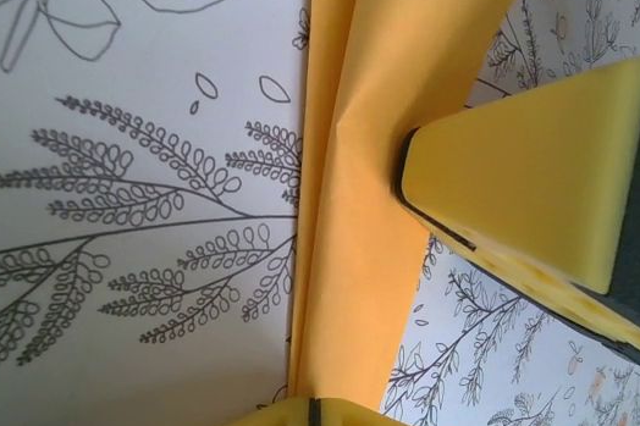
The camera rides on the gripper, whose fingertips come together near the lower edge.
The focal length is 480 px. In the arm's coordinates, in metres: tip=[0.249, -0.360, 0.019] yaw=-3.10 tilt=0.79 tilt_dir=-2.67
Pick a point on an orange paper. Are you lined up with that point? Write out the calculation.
Orange paper: pixel (403, 22)
Spot straight below the gripper: (301, 412)
Offset right in the picture: about 0.019 m
Offset up in the picture: about 0.076 m
Picture right, in the arm's axes = (cos(yaw), sin(yaw)) = (cos(-3.10), sin(-3.10)) = (-0.999, -0.042)
Picture up, in the arm's axes = (-sin(yaw), cos(yaw)) = (0.042, -0.999)
Move = offset right * picture right + offset up * picture up = 0.019 * (-0.999, -0.042) + 0.076 * (0.042, -0.999) = (-0.016, -0.077) m
Goal = tip + move = (0.249, -0.360) + (-0.016, -0.077) = (0.233, -0.437) m
Distance to move = sqrt((-0.016)^2 + (-0.077)^2) = 0.079 m
Lined up (within 0.02 m)? 0.079 >= 0.02, so no
